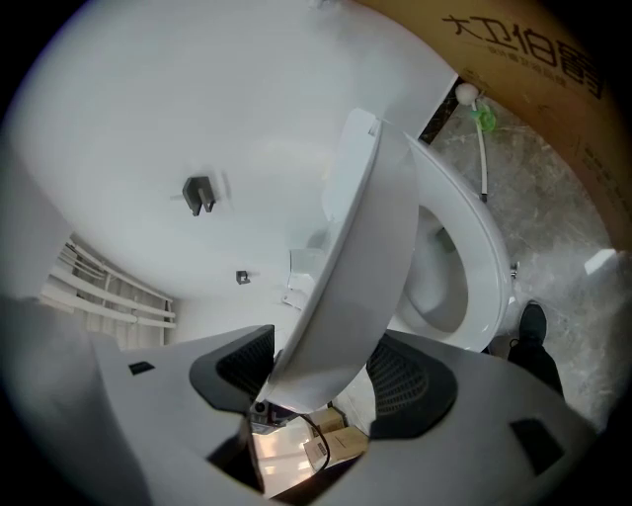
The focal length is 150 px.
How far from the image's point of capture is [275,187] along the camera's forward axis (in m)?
0.694

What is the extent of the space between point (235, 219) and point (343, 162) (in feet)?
2.310

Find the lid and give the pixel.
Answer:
(361, 256)

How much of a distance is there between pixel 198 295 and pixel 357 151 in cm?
281.9

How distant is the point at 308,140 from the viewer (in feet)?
1.690

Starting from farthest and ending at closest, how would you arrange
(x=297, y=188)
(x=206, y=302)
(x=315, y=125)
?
(x=206, y=302) > (x=297, y=188) > (x=315, y=125)

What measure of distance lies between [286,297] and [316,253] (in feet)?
3.418

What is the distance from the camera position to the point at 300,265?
3.111ft

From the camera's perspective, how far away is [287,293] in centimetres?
184.2

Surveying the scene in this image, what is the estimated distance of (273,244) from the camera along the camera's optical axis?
3.828ft

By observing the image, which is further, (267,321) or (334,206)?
(267,321)

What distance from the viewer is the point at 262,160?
1.815ft

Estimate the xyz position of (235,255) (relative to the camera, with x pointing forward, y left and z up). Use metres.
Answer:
(1.206, 0.711, -0.006)

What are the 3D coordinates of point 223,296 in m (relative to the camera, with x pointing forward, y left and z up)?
(2.304, 1.627, -0.734)

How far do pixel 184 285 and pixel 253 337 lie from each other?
2312mm

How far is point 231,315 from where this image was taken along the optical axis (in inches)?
89.23

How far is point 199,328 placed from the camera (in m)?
2.014

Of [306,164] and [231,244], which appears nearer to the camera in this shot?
[306,164]
